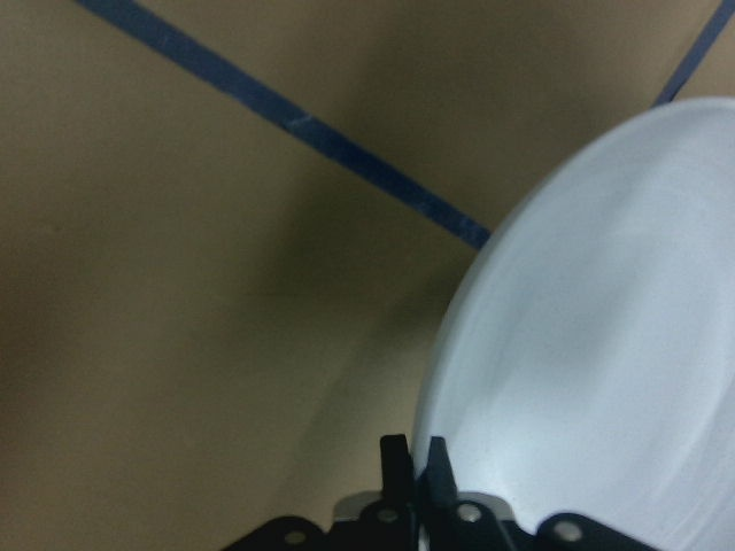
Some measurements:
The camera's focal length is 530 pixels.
Depth comparison between the surface at (128, 354) and the surface at (184, 520): which is farther? Answer: surface at (184, 520)
The surface at (703, 281) is how far from the camera, in mm? Leave out the unit. Answer: 205
Need depth of the surface at (350, 209) from the camera. Give it in mm. Leave out the unit. Answer: 205
Tell me the distance from the viewpoint to the surface at (614, 491). Give it in mm. Leave out the unit. Answer: 217
In this picture, how far from the camera is the surface at (299, 340), in mm? Leave out the unit. Answer: 217
Report the depth value at the surface at (688, 270). Give it in mm. Leave out the unit. Answer: 200
The surface at (350, 209) and the surface at (688, 270): distance, in mm? Leave out the unit. Answer: 129
